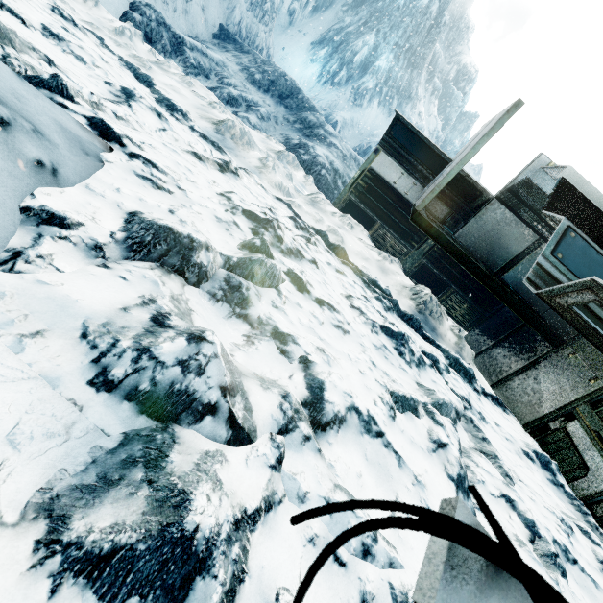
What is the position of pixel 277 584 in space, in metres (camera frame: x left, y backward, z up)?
(0.08, -1.05, -0.98)

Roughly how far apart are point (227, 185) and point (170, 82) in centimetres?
637

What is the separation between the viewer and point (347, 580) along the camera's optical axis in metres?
1.25

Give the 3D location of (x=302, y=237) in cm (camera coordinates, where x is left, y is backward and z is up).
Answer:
(-2, -568, 118)

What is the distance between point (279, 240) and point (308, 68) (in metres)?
35.2

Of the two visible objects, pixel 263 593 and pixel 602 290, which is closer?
pixel 263 593

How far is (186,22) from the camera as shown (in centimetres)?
1759

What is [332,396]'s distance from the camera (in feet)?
6.71

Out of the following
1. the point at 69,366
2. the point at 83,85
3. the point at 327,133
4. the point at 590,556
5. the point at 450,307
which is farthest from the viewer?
the point at 327,133

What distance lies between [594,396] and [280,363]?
23.2 ft

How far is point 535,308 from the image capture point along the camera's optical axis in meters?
8.64

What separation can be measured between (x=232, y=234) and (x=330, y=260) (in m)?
3.04

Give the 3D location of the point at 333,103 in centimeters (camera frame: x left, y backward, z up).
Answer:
(-312, -3016, 1936)

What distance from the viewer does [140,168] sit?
114 inches

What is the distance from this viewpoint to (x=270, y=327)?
2.36 m

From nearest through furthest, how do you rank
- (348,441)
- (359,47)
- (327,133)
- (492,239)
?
1. (348,441)
2. (492,239)
3. (327,133)
4. (359,47)

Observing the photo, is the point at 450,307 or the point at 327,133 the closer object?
the point at 450,307

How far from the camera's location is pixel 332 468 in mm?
1625

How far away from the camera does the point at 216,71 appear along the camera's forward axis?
15.6 metres

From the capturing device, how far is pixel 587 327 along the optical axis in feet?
11.5

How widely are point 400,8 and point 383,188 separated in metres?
31.1

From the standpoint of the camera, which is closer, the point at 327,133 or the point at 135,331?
the point at 135,331

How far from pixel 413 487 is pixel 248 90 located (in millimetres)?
19430
